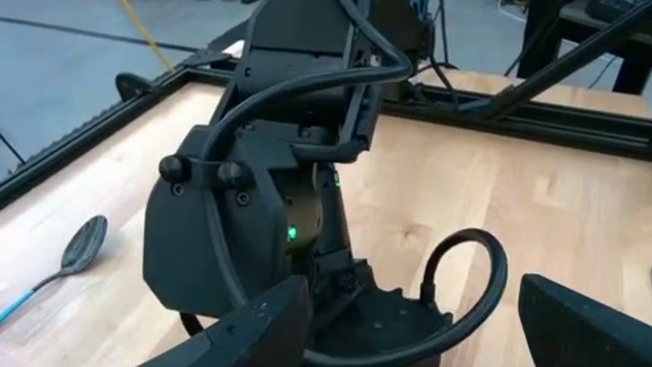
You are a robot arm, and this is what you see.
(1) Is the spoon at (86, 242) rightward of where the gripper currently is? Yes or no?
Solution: No
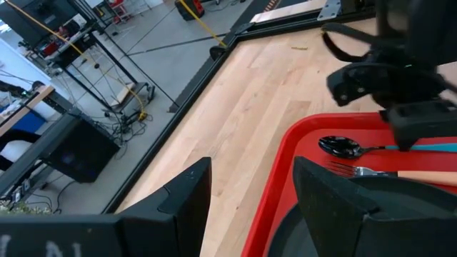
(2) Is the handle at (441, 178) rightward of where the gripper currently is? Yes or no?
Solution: Yes
